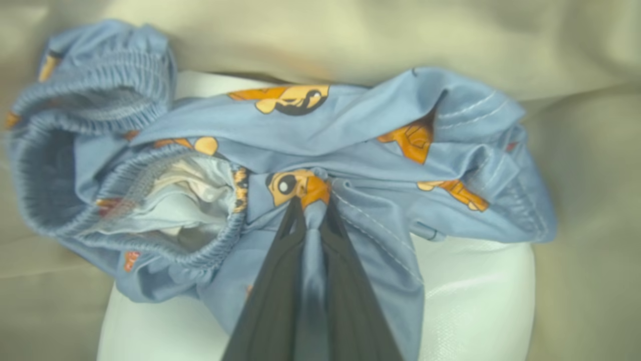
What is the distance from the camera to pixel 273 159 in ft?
0.390
